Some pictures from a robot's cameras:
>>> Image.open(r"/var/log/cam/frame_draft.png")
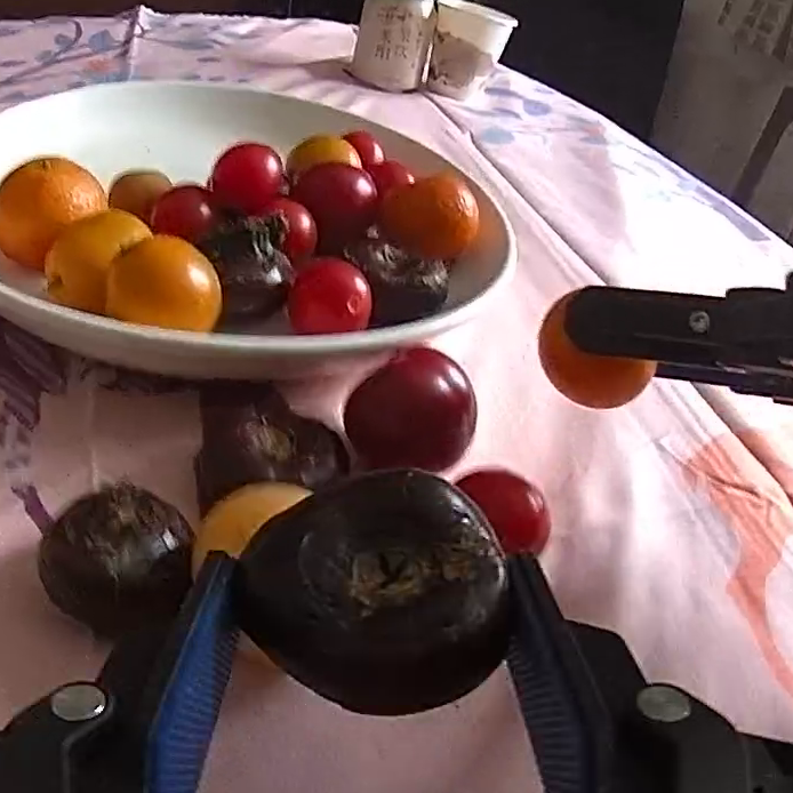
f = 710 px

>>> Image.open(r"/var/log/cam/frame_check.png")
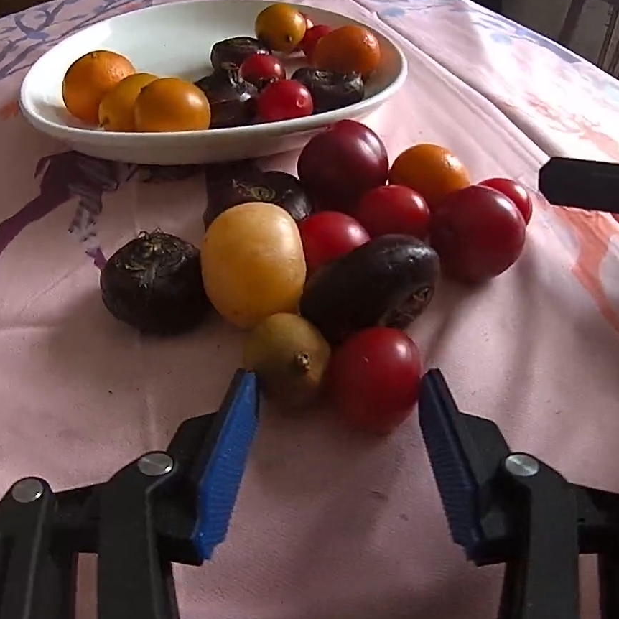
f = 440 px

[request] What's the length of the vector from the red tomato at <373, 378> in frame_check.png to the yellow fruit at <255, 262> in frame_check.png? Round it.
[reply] Close to 5 cm.
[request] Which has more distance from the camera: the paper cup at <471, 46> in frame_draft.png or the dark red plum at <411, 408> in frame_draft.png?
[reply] The paper cup is further.
